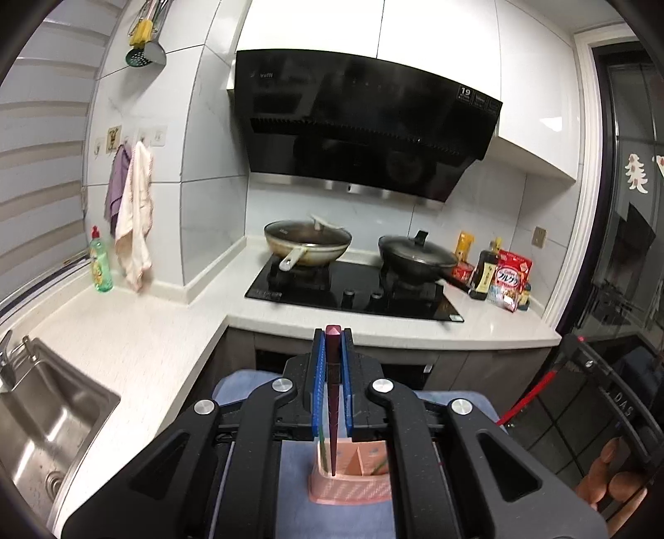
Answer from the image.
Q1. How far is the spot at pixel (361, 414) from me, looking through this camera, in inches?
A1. around 2.6 in

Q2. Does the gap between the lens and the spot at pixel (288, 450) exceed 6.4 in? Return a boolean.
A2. true

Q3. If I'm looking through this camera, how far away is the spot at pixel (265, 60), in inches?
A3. around 22.7 in

